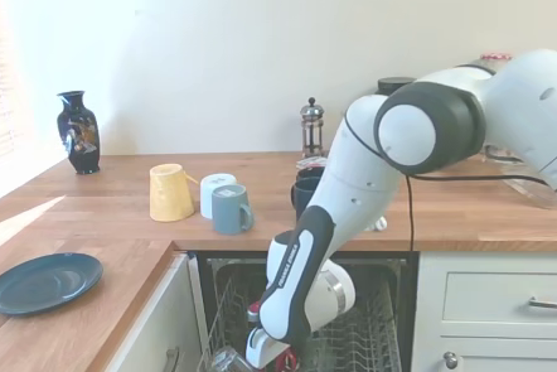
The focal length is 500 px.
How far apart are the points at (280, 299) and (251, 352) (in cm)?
19.1
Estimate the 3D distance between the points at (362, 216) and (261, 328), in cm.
33.1
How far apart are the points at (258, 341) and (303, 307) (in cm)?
19.0
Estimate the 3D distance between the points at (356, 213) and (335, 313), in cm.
20.7
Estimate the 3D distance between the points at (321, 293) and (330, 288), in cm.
2.3
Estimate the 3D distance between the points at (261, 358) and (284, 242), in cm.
23.1
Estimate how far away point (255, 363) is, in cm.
93.8
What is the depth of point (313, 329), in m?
0.79
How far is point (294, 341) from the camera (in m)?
0.80
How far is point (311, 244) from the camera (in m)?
0.74
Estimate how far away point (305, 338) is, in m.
0.80
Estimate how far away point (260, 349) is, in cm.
93.0
